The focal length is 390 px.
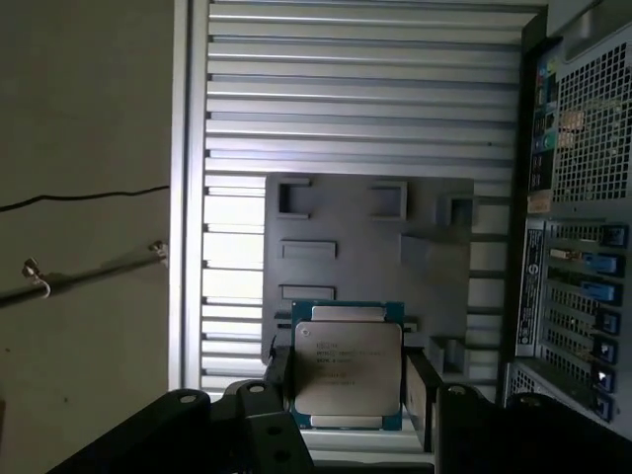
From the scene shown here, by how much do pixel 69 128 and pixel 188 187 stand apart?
3.571 ft

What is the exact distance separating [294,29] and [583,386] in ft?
1.410

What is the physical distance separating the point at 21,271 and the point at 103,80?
2.211 feet

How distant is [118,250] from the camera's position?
4.109 feet

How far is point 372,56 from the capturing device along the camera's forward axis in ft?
1.330

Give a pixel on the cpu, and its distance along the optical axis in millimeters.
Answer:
[348, 371], 156 millimeters

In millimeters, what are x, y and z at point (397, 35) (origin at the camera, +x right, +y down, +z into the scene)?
(84, -215, 403)

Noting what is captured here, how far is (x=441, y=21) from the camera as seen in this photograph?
40.1 centimetres

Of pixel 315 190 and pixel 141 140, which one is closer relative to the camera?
pixel 315 190

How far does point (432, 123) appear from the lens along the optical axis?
40.8cm

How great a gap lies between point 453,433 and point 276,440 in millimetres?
42

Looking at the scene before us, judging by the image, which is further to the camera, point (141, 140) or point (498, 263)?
point (141, 140)

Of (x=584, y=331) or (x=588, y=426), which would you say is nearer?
(x=588, y=426)

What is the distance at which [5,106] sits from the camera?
1235 millimetres

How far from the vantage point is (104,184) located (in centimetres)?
124.3

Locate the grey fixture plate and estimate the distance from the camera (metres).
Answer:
[364, 247], 0.411 metres

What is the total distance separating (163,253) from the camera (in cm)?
91.6

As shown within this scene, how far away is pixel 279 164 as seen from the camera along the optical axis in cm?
41.3

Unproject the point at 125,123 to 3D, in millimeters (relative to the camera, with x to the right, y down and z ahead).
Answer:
(-608, -375, 1232)
